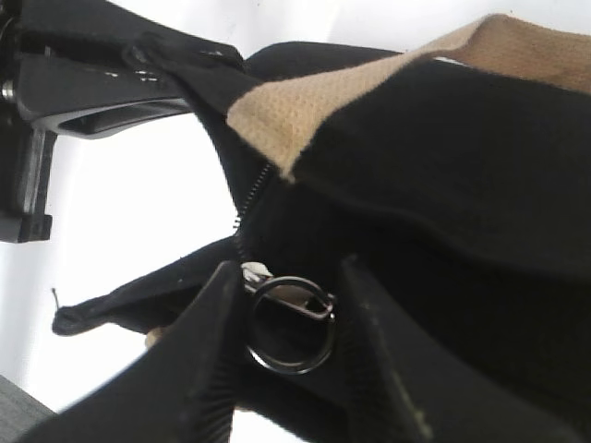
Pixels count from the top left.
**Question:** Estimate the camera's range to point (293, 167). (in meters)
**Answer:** Approx. 0.121 m

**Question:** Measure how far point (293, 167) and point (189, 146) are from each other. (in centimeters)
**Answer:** Approx. 24.9 cm

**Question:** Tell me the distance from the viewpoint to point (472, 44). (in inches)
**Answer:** Approx. 7.4 in

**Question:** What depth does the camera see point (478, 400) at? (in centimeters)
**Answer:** Approx. 6.4 cm

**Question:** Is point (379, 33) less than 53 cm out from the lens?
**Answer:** Yep

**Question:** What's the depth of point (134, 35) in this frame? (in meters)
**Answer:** Approx. 0.154 m

